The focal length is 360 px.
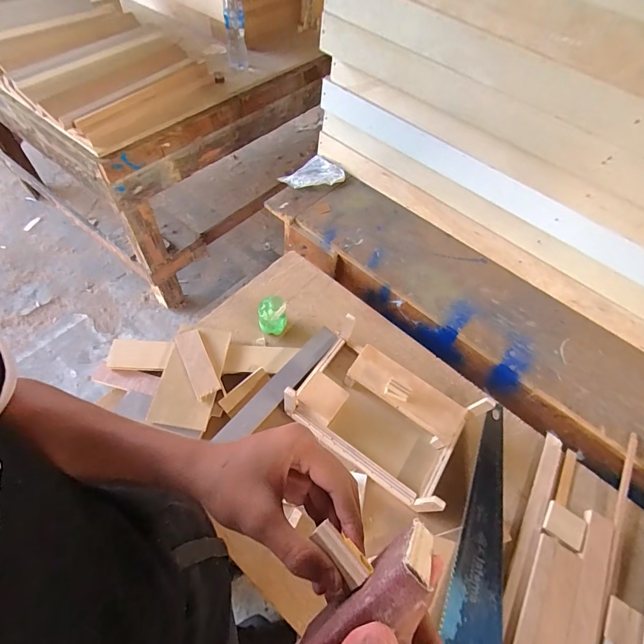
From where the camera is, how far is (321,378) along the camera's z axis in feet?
2.16

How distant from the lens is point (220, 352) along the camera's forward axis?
709 millimetres

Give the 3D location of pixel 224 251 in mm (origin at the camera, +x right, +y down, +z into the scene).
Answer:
(-492, -356, 1828)

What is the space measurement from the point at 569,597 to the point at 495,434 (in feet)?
0.82

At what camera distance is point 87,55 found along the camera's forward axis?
1.04 metres

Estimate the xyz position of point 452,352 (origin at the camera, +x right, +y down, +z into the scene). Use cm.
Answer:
(31.6, 7.5, 87.7)

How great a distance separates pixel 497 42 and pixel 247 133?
3.136 ft

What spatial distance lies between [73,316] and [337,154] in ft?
4.41

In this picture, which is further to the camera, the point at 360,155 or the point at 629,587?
the point at 360,155

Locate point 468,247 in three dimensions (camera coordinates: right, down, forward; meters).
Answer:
(0.374, -0.191, 0.925)

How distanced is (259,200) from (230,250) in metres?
0.31

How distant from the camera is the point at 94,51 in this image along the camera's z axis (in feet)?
3.48

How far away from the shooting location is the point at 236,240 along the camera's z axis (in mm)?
1856

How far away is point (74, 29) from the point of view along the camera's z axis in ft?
3.90

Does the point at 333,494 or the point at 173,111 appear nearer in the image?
the point at 333,494

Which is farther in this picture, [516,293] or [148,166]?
[148,166]

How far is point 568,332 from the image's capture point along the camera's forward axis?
82.7 centimetres

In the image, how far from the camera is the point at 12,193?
1820 millimetres

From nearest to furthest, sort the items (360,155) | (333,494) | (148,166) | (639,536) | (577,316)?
1. (333,494)
2. (639,536)
3. (577,316)
4. (360,155)
5. (148,166)

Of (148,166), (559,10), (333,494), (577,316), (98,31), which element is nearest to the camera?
(333,494)

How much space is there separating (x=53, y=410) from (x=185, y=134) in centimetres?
105.2

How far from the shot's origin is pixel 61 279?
166.9 cm

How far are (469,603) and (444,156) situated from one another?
840mm
